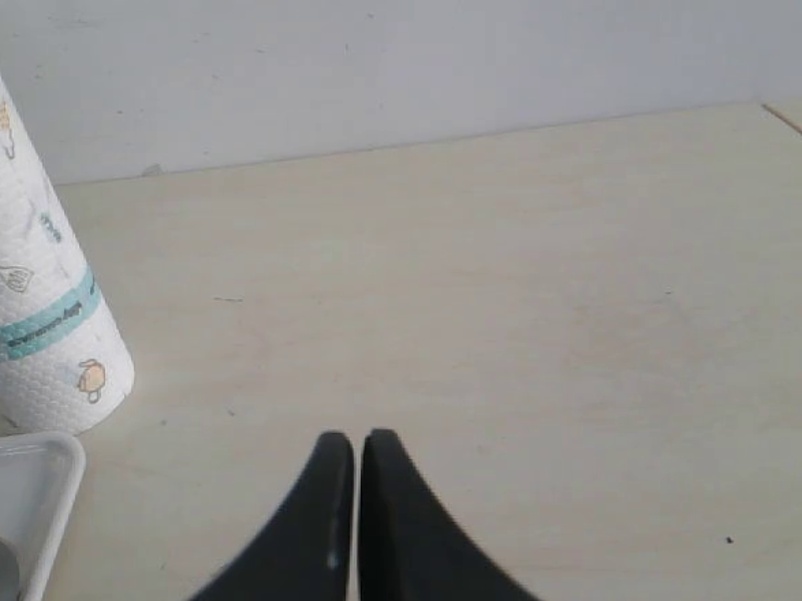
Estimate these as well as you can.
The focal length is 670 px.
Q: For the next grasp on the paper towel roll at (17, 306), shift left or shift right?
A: Left.
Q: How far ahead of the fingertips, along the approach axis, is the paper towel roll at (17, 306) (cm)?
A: 22.0 cm.
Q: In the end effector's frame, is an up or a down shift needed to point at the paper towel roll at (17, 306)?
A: Down.
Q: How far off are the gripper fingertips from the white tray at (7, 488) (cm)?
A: 32.2 cm.
